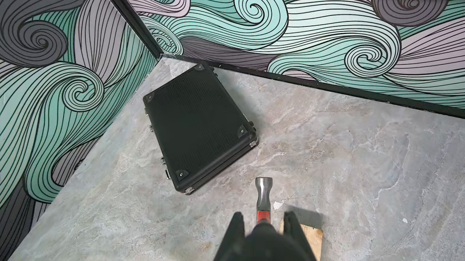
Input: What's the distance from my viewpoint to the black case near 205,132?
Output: I'd estimate 0.487 metres.
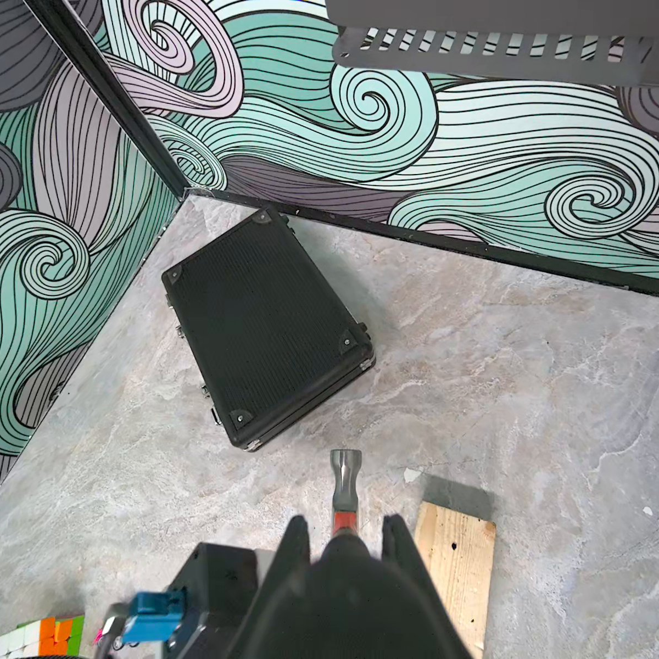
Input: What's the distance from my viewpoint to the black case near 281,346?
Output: I'd estimate 0.491 metres.
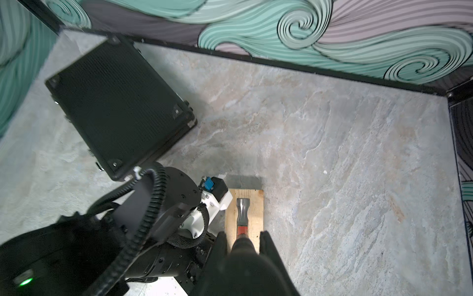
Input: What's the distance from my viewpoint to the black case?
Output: I'd estimate 0.366 metres.
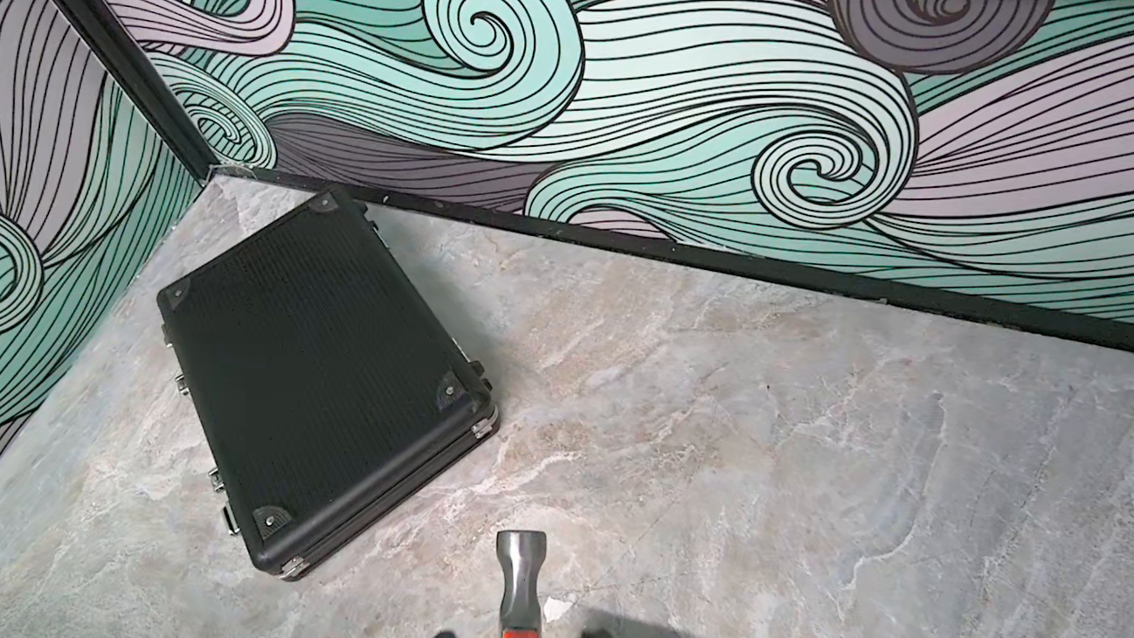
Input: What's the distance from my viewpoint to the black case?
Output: I'd estimate 0.481 metres.
